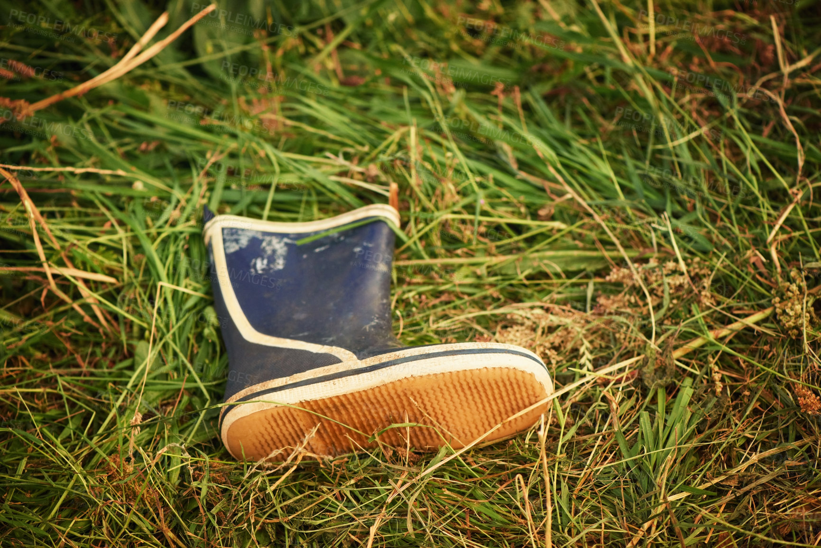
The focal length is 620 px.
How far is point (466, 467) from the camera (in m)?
0.347
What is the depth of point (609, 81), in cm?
48.7
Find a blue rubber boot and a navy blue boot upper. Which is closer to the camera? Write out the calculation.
Blue rubber boot: pixel (346, 348), depth ≈ 35.8 cm
Navy blue boot upper: pixel (302, 296), depth ≈ 40.1 cm
Depths: 35.8 < 40.1
Answer: blue rubber boot
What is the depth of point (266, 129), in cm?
49.5
